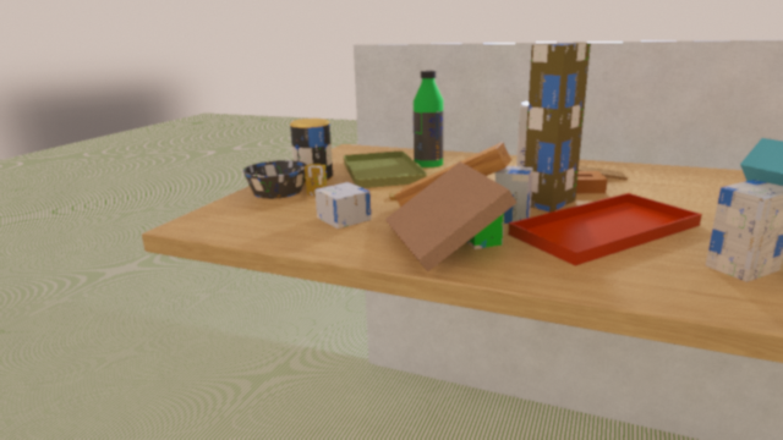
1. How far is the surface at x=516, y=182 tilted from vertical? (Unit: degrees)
0°
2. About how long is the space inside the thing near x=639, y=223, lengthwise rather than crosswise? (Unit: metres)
0.238 metres
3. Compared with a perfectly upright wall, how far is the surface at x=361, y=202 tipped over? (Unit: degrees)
0°
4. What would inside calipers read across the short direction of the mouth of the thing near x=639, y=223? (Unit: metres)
0.114 metres
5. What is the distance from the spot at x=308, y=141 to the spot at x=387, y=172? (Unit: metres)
0.170 metres
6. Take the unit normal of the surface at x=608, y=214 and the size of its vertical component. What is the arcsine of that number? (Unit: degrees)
89°
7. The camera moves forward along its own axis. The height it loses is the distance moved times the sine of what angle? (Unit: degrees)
20°
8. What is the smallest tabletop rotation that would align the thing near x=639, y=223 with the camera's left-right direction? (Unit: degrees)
30°
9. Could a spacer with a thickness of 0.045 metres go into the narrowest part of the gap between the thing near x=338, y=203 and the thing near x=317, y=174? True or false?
true
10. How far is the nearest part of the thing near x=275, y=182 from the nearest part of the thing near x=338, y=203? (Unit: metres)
0.114 metres
